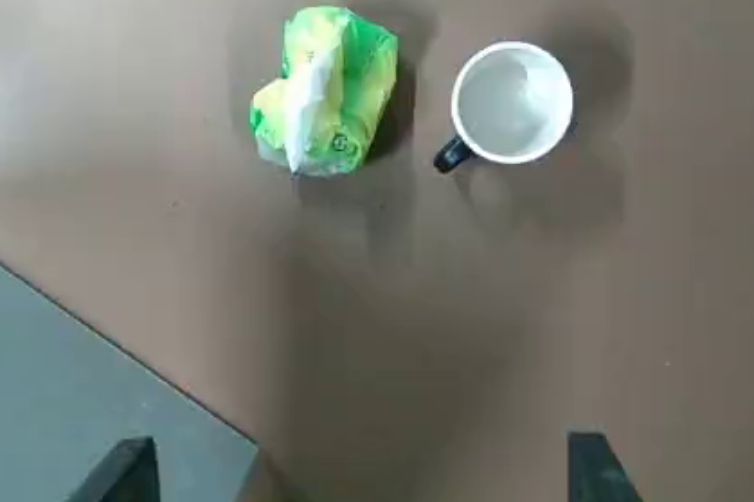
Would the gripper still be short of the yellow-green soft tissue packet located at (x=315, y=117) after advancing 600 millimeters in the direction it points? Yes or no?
No

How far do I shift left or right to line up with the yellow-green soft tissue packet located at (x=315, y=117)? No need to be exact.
0.07 meters left

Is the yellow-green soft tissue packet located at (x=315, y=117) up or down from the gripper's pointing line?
Up

